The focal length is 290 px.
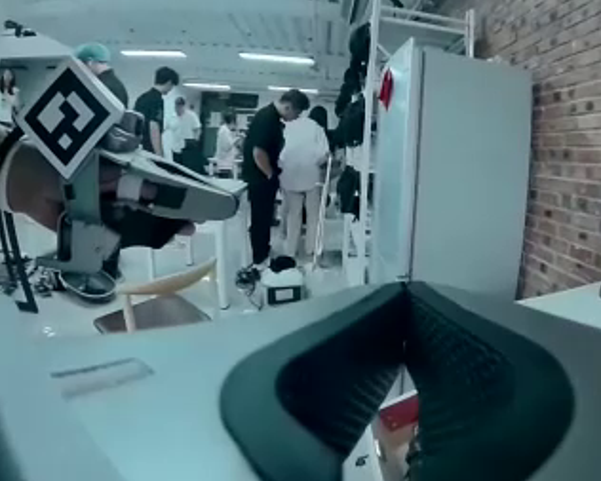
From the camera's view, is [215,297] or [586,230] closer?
[586,230]

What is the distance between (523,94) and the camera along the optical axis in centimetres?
75.2

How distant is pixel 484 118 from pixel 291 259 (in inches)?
69.01

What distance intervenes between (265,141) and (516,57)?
187.2cm

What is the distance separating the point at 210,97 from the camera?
14.818ft

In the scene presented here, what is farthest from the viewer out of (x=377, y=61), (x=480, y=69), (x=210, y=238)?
(x=210, y=238)

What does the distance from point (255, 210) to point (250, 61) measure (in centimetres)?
303.0

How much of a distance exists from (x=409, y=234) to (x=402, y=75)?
57.3cm

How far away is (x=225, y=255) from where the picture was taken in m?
2.08

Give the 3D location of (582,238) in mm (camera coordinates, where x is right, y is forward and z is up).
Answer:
(905, 678, -69)

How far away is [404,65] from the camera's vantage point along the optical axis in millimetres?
815

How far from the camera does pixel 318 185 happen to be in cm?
275.6

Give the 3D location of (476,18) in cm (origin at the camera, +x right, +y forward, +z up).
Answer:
(96.5, 111.3, 127.6)

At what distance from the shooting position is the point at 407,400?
0.67 m

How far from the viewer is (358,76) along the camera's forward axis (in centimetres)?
173.8

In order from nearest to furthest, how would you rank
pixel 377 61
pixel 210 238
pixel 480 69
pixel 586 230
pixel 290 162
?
pixel 586 230 < pixel 480 69 < pixel 377 61 < pixel 290 162 < pixel 210 238

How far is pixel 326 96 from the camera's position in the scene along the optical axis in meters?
4.11

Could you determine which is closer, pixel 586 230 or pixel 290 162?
pixel 586 230

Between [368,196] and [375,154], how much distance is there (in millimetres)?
245

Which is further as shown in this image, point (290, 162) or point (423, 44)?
point (290, 162)

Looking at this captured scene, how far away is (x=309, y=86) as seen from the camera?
411.7cm

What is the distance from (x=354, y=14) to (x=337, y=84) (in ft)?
5.95

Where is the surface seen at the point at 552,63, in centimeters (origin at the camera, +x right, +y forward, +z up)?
(91.9, 65.0, 62.1)
